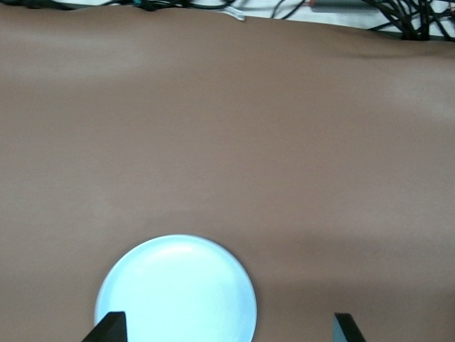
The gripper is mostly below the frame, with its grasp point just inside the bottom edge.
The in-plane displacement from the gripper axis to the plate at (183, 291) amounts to 7 cm left and 7 cm down.
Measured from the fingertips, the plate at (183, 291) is 27 cm away.
